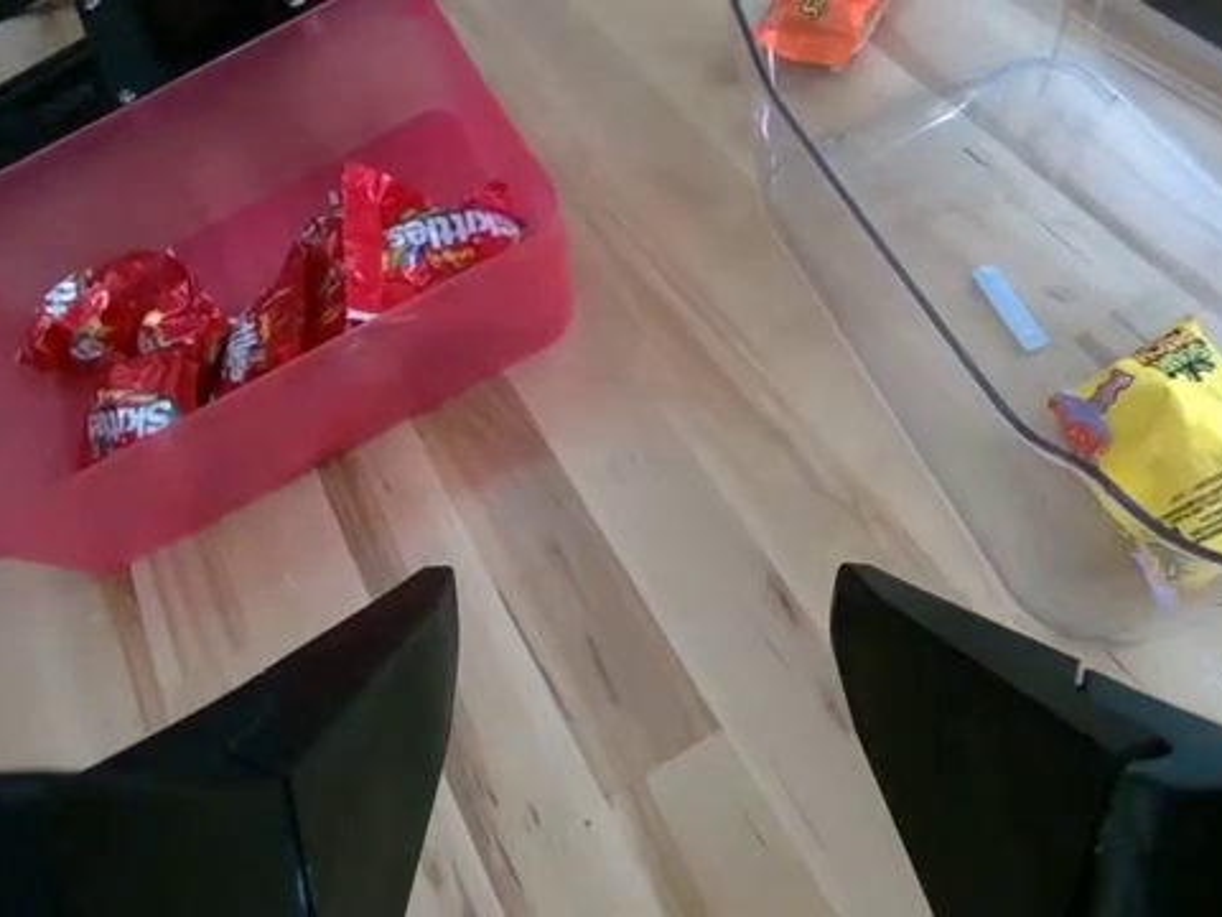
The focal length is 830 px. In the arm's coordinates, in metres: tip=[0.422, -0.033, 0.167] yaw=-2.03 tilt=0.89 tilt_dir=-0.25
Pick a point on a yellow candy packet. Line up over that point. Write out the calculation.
Yellow candy packet: pixel (1162, 419)
Going straight down, the gripper lands at: (753, 777)
Offset right in the picture ≈ 0.133 m
Offset up in the picture ≈ 0.092 m
Picture right, in the arm's axes = (cos(yaw), sin(yaw)) = (cos(-2.03), sin(-2.03)) = (-0.443, -0.896)
Picture up, in the arm's axes = (-sin(yaw), cos(yaw)) = (0.896, -0.443)
Move = offset right * picture right + offset up * picture up = 0.133 * (-0.443, -0.896) + 0.092 * (0.896, -0.443) = (0.024, -0.160) m
Goal = tip + move = (0.422, -0.033) + (0.024, -0.160) = (0.446, -0.193) m
Distance to move = sqrt(0.024^2 + (-0.160)^2) = 0.162 m
Lined up before the move (within 0.02 m)? 0.162 >= 0.02, so no
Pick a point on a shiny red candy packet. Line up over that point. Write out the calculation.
Shiny red candy packet: pixel (148, 383)
Going straight down, the gripper lands at: (753, 777)
Offset right in the picture ≈ -0.232 m
Offset up in the picture ≈ 0.158 m
Picture right, in the arm's axes = (cos(yaw), sin(yaw)) = (cos(-2.03), sin(-2.03)) = (-0.443, -0.896)
Picture up, in the arm's axes = (-sin(yaw), cos(yaw)) = (0.896, -0.443)
Move = offset right * picture right + offset up * picture up = -0.232 * (-0.443, -0.896) + 0.158 * (0.896, -0.443) = (0.244, 0.138) m
Goal = tip + move = (0.422, -0.033) + (0.244, 0.138) = (0.666, 0.105) m
Distance to move = sqrt(0.244^2 + 0.138^2) = 0.280 m
Lined up before the move (within 0.02 m)? 0.280 >= 0.02, so no
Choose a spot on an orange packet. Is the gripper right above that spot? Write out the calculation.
Orange packet: pixel (800, 39)
Going straight down, the gripper lands at: (753, 777)
Offset right in the picture ≈ 0.053 m
Offset up in the picture ≈ 0.307 m
Picture right, in the arm's axes = (cos(yaw), sin(yaw)) = (cos(-2.03), sin(-2.03)) = (-0.443, -0.896)
Picture up, in the arm's axes = (-sin(yaw), cos(yaw)) = (0.896, -0.443)
Move = offset right * picture right + offset up * picture up = 0.053 * (-0.443, -0.896) + 0.307 * (0.896, -0.443) = (0.252, -0.183) m
Goal = tip + move = (0.422, -0.033) + (0.252, -0.183) = (0.674, -0.216) m
Distance to move = sqrt(0.252^2 + (-0.183)^2) = 0.311 m
Lined up (within 0.02 m)? 0.311 >= 0.02, so no
